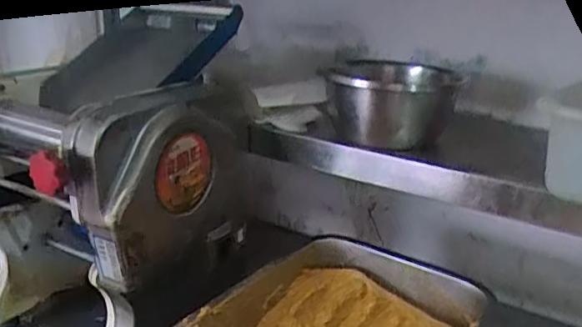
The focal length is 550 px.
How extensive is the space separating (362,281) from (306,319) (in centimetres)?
9.5

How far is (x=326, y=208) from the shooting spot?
1105mm

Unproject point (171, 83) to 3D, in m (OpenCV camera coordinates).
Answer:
(-0.146, -0.097, 0.669)

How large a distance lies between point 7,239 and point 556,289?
850mm

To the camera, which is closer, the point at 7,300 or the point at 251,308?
the point at 251,308

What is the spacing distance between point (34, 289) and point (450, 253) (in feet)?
2.331

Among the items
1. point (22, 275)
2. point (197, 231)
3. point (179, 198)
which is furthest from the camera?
point (22, 275)

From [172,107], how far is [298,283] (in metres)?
0.286

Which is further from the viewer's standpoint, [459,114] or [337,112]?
[459,114]

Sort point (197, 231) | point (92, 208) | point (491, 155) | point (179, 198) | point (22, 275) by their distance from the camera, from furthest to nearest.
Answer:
1. point (491, 155)
2. point (22, 275)
3. point (197, 231)
4. point (179, 198)
5. point (92, 208)

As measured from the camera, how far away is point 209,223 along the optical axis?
74.2cm

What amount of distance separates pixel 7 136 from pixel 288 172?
0.523m

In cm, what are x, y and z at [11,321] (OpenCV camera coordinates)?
(-39.7, 22.4, 78.0)

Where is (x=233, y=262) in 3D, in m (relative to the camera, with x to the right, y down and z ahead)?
(-0.082, 0.141, 0.786)

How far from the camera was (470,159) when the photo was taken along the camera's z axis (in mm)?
918

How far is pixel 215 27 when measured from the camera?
2.390ft

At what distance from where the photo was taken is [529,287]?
3.090 feet

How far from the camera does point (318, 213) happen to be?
1114mm

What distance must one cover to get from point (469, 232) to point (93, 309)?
642 mm

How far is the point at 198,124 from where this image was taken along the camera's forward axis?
62.8 cm

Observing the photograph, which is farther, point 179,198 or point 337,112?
point 337,112

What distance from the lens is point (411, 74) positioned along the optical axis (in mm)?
767

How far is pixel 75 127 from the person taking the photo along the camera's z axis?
578 millimetres
